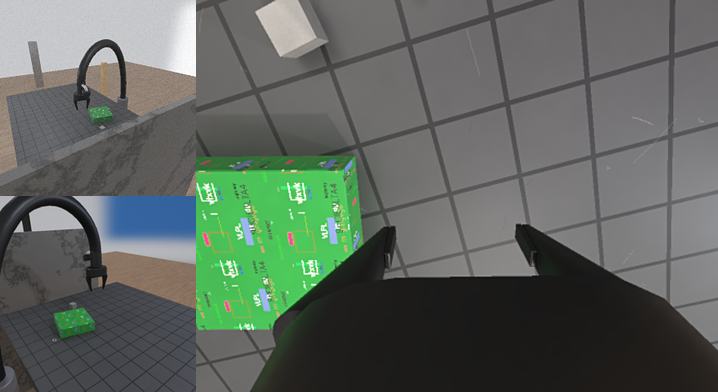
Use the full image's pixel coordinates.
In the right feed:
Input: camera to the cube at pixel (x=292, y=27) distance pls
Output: 17.2 centimeters
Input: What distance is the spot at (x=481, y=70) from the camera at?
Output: 21.7 centimeters
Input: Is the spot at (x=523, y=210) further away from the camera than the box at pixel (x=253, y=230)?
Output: Yes
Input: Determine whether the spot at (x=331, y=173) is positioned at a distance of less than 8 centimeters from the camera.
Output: No
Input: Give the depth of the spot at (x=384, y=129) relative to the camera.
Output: 22.5 centimeters
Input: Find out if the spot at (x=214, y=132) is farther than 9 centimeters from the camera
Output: Yes
